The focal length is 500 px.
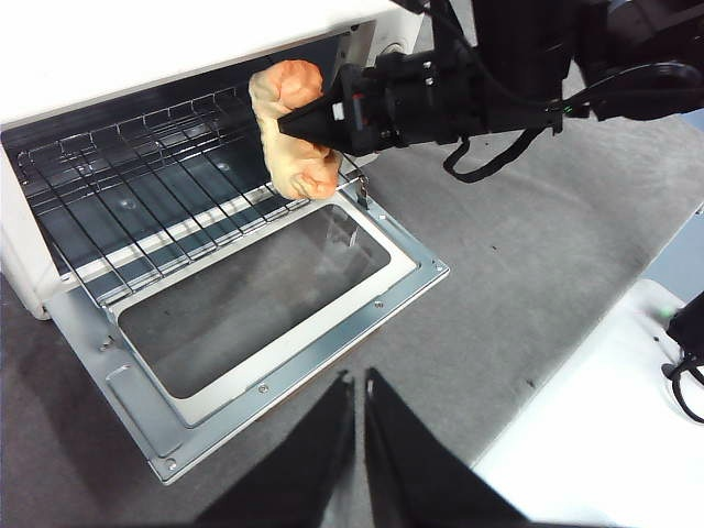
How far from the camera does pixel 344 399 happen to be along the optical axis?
3.97 inches

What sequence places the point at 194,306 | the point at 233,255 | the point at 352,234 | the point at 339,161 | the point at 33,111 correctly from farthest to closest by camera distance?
1. the point at 352,234
2. the point at 233,255
3. the point at 194,306
4. the point at 339,161
5. the point at 33,111

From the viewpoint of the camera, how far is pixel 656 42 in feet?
0.876

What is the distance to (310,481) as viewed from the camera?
7.4cm

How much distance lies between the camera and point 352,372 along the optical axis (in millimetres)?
426

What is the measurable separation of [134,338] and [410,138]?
10.50 inches

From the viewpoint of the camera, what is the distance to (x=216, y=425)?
1.101 ft

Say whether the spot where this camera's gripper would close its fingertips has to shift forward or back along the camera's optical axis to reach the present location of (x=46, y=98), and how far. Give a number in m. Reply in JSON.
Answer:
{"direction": "forward", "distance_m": 0.130}

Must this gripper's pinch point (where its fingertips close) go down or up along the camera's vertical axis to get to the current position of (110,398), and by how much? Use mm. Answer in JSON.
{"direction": "down", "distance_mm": 59}

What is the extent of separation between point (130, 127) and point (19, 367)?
0.778 ft

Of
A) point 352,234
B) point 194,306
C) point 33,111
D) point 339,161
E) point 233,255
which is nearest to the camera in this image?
point 33,111

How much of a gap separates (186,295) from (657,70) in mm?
374

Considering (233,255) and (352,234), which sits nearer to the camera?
(233,255)

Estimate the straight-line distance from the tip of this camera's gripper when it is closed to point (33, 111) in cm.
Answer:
23.2

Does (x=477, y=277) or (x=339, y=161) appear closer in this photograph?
(x=339, y=161)

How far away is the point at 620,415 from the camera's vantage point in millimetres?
458

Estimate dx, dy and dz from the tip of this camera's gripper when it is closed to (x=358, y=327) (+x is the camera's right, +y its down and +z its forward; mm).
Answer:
(-3, 21, 283)

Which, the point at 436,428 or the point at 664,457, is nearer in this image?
the point at 436,428

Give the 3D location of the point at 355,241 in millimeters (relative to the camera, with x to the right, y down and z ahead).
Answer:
(-5, -24, 515)

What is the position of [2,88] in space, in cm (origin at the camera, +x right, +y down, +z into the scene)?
(-17.8, -8.8, 24.9)

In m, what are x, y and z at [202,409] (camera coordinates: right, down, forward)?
(-0.107, 0.099, 0.341)

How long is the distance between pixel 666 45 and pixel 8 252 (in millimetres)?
392

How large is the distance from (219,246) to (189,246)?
0.081ft

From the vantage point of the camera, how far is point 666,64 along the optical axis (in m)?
0.259

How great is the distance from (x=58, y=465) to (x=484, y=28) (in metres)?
0.387

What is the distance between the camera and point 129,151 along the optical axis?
471mm

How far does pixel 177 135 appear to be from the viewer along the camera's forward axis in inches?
19.62
